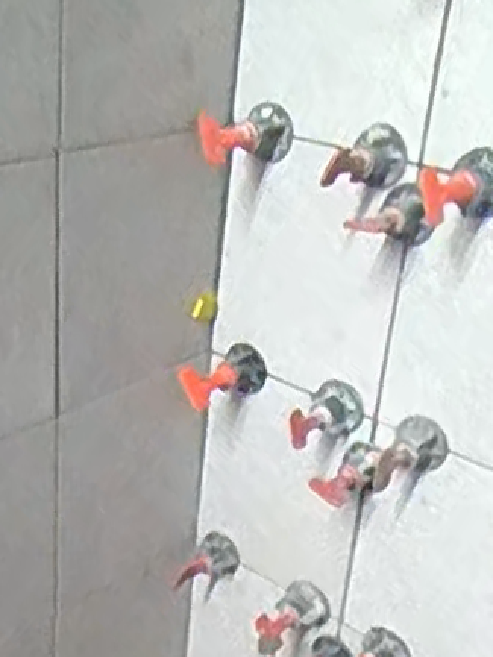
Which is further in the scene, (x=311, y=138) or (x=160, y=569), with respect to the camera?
(x=160, y=569)

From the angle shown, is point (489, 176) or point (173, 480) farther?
point (173, 480)

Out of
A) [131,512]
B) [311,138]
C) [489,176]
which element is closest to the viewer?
[489,176]

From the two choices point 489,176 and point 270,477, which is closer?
point 489,176

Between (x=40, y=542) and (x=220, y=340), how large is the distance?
175 millimetres

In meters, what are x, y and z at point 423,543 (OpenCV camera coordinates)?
(0.104, 0.126, 0.556)

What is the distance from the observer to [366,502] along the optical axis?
0.58m

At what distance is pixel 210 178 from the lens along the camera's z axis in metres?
0.57

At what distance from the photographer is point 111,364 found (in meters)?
0.55

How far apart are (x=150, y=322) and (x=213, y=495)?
0.523 feet

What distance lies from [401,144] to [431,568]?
0.796ft

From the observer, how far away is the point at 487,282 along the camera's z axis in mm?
497

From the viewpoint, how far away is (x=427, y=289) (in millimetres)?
518

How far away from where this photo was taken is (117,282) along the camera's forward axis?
0.54 meters

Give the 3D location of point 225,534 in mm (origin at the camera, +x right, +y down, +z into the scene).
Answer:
(-15, 148, 668)

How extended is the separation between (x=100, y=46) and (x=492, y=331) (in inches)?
9.76

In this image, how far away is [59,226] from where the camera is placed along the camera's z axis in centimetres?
48.4

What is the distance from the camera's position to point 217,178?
1.884 ft

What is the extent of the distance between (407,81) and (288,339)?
0.17 m

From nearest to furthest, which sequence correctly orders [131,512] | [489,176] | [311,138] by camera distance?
1. [489,176]
2. [311,138]
3. [131,512]

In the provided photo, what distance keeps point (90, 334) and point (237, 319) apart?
0.390 ft

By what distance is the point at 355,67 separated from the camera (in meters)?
0.52

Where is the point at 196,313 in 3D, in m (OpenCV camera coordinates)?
(-0.032, -0.010, 0.602)
